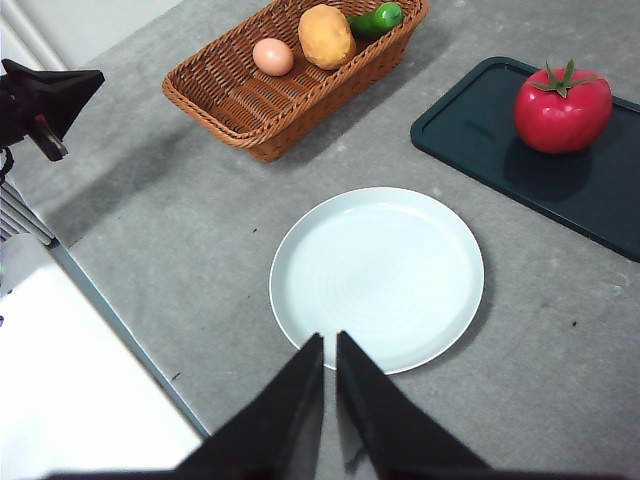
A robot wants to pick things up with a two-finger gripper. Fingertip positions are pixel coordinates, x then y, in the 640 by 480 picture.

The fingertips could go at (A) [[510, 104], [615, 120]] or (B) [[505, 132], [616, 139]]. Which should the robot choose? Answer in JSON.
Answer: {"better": "A", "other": "slips"}

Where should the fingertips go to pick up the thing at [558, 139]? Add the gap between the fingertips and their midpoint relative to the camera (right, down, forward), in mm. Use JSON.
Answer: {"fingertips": [[508, 108], [615, 121]], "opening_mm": 90, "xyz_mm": [214, -115, 417]}

